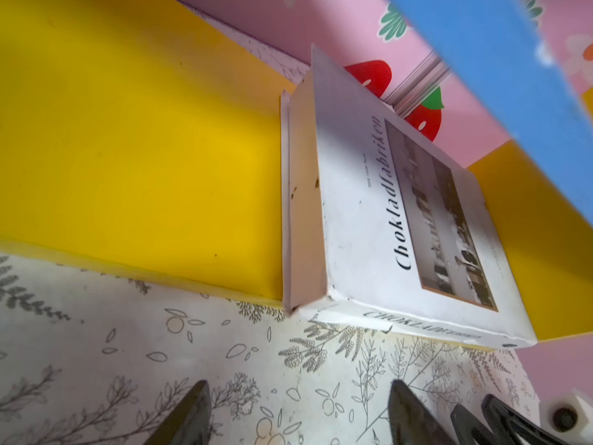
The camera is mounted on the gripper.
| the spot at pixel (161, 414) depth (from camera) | 109 mm |
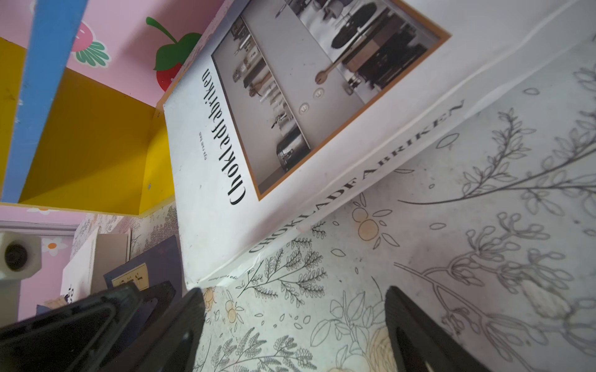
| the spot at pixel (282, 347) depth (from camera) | 147 mm |
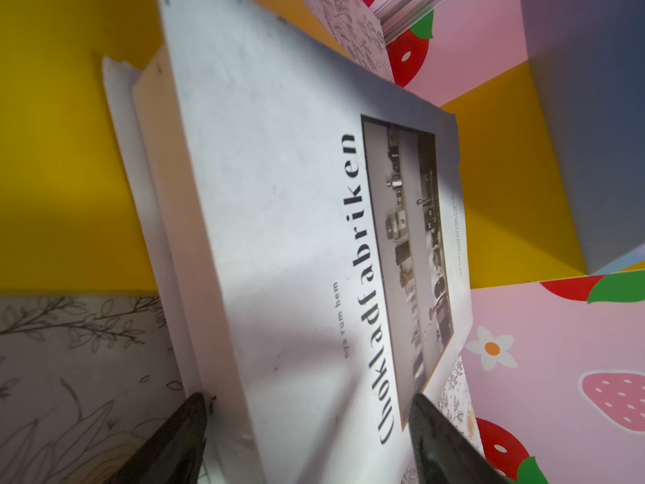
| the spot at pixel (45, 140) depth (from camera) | 75 mm |
